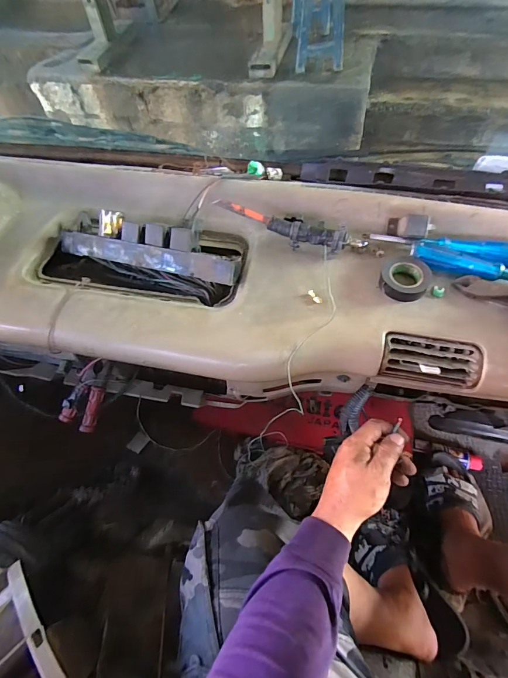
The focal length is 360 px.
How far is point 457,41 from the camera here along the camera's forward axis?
1572 mm

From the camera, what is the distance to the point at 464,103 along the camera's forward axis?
5.403 feet

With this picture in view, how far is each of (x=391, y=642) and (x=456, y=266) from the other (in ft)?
1.90

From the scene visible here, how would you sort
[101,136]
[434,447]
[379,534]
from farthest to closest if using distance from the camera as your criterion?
[434,447] > [379,534] > [101,136]

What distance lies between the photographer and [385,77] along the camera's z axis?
176.3cm

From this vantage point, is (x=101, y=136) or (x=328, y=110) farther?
(x=328, y=110)

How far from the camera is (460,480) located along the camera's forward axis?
794 millimetres

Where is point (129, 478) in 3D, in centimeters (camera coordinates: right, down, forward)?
(-29.6, 33.1, 84.2)

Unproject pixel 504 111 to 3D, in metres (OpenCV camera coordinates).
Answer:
(1.122, -1.020, 1.594)

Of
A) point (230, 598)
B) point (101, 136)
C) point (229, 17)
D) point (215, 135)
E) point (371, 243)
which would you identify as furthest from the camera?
point (229, 17)

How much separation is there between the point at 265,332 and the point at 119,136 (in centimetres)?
45.6

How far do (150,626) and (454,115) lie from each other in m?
2.17

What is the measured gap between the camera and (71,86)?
1.76 metres

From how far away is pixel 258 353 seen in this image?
1.303ft

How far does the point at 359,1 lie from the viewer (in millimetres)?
1774

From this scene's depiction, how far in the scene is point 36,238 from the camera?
1.612 feet

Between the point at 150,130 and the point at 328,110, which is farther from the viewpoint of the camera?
the point at 150,130

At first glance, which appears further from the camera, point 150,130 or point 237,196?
point 150,130

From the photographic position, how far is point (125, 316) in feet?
1.38

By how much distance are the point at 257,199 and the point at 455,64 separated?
1792mm

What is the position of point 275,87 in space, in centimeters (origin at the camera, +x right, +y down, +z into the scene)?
(9.7, -111.5, 157.6)

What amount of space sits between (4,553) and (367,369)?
53.9 centimetres

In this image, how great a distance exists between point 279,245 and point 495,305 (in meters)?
0.27
